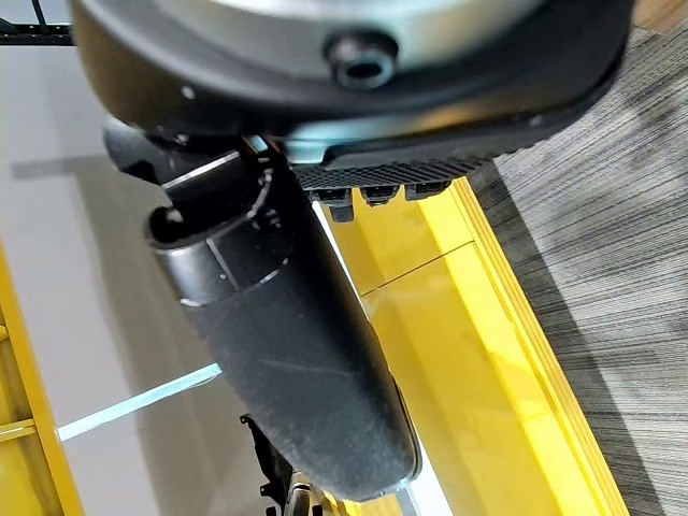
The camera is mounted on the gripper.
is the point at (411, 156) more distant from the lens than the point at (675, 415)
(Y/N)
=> N
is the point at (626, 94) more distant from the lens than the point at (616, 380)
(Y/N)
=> N
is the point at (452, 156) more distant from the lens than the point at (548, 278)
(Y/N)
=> N
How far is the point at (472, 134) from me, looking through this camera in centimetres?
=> 6.1
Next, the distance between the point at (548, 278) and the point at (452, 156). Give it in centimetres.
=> 73.6
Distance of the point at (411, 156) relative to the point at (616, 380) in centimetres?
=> 79.4
